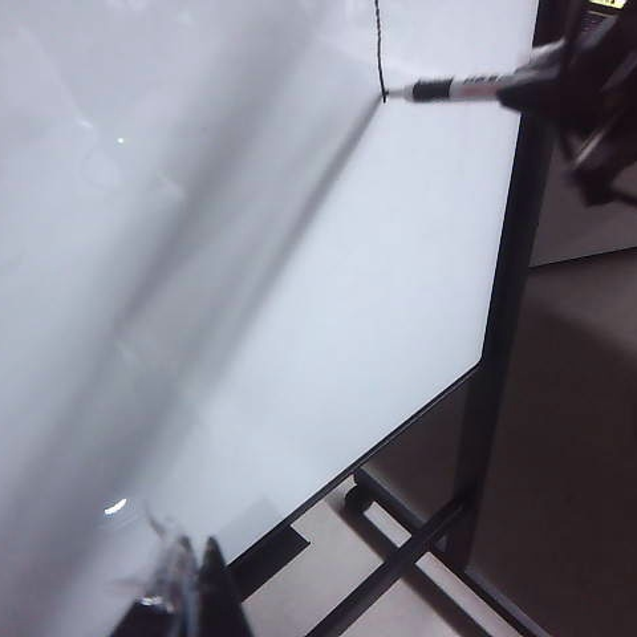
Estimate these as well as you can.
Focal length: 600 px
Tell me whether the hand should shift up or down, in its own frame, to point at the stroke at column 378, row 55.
Up.

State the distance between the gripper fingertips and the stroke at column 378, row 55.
37 cm.

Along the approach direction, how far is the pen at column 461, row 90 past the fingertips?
31 cm.

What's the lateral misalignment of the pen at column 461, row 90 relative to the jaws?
Right 13 cm.

